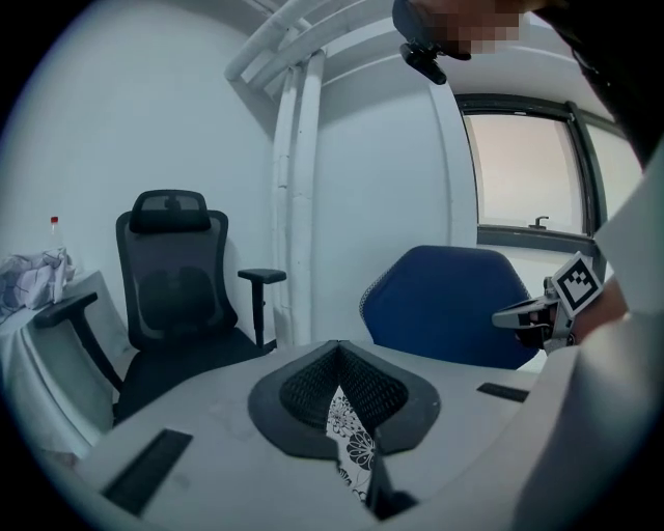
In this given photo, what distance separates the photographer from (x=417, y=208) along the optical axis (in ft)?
1.776

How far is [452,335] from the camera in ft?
1.068

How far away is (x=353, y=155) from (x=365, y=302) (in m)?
0.674

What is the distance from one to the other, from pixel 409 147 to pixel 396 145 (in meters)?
0.056

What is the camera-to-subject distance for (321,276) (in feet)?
2.708

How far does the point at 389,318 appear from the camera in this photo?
423 millimetres

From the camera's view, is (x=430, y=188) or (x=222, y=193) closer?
(x=430, y=188)

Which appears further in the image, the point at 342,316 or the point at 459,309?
the point at 342,316

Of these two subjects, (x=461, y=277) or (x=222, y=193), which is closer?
(x=461, y=277)

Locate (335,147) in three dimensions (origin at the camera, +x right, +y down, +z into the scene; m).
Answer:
(0.011, -0.611, 0.704)

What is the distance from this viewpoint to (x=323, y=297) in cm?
83.0

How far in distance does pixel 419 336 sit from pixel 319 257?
23.31 inches

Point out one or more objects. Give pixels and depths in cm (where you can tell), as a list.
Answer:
- blue chair (445,302): 34.0 cm
- cushion (347,436)

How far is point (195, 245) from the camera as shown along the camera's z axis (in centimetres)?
53.0

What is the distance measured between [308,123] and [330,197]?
0.358 m

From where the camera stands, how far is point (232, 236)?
30.32 inches

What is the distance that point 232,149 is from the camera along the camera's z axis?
68.0 cm

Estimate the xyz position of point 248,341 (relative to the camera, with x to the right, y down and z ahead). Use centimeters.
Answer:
(-32.9, 29.8, 52.7)
